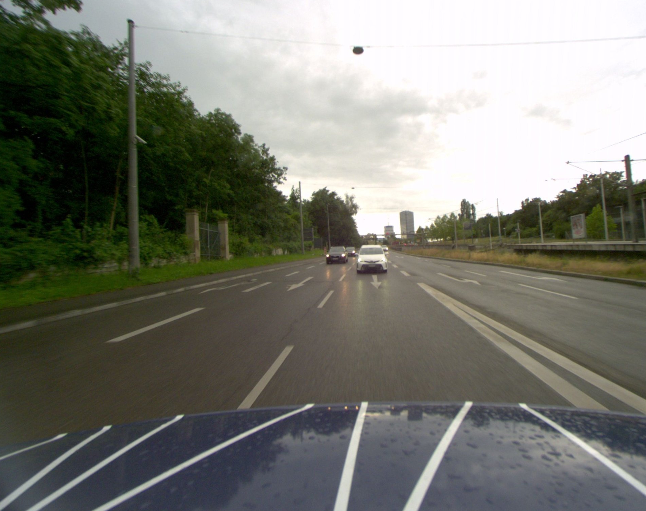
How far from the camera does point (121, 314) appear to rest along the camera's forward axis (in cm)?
959

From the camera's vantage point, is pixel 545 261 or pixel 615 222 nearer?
pixel 545 261

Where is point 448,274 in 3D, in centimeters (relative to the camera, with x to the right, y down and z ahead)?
(656, 98, 1521)

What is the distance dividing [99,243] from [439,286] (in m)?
15.8

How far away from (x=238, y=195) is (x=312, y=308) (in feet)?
100

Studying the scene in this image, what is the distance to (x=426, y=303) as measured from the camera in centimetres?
830

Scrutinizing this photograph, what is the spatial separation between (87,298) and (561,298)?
50.2 feet

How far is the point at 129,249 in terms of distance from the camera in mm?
17084

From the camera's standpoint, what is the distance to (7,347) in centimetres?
681

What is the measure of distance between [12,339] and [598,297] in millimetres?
14164

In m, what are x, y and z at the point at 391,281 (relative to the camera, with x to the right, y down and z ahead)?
(3.11, 1.17, 13.36)

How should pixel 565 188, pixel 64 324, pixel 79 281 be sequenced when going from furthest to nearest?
pixel 565 188
pixel 79 281
pixel 64 324

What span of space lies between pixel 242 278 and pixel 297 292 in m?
6.93

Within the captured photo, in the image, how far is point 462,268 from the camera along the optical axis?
17715mm

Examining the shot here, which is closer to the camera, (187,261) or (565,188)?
(187,261)

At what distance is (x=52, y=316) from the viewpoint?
355 inches

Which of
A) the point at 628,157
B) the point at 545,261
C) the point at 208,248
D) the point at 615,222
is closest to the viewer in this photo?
the point at 545,261

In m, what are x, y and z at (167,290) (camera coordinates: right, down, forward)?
(-6.13, 1.38, 13.55)

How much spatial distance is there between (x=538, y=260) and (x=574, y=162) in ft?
25.1

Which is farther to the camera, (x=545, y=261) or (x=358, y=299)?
(x=545, y=261)

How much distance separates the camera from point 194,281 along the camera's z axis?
54.6 ft

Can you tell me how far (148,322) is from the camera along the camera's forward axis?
816cm

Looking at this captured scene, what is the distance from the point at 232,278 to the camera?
17158 millimetres
